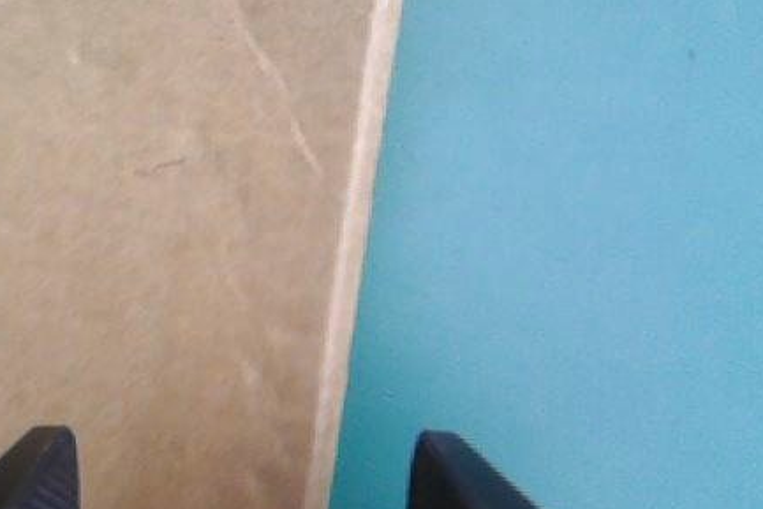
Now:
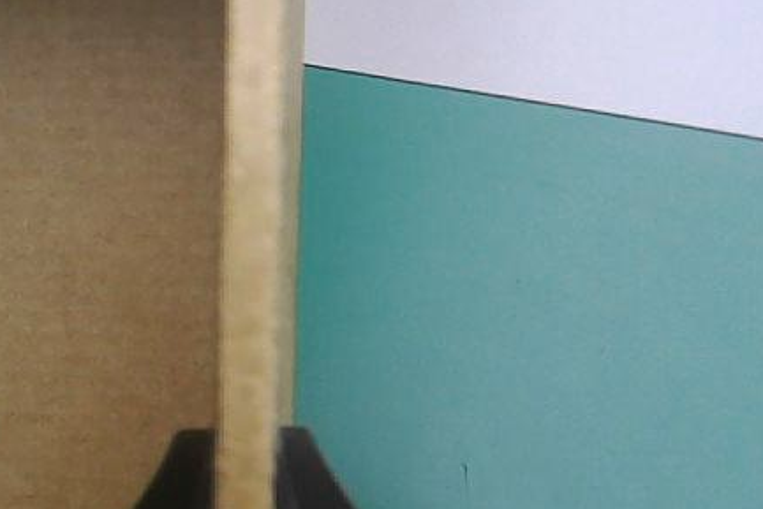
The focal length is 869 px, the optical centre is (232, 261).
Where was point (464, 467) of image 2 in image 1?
[671, 46]
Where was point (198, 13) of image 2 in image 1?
out of view
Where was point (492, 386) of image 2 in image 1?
out of view
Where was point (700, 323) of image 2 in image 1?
out of view
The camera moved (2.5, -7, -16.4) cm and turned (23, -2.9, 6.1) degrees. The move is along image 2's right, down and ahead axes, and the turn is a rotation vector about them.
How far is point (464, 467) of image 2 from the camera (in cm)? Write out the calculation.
Same point in image 1: (671, 46)
Lens distortion: small
With the camera's turn undone = (671, 46) rotated by (-23, 2.9, -6.1) degrees = (708, 351)
Parallax in x = 708 - 464 = 244 px
Pixels from centre = 708 - 232 = 476 px
Depth = (focal length * move right - pixels from centre * move ahead) / parallax = (869 * 2.5 - 476 * (-16.4)) / 244 = (2172.5 - (-7806.4)) / 244 = 9978.9 / 244 = 40.9 cm
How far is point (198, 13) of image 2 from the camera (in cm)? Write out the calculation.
Same point in image 1: out of view, so can't triangulate
Estimated depth ~ 17.9 cm
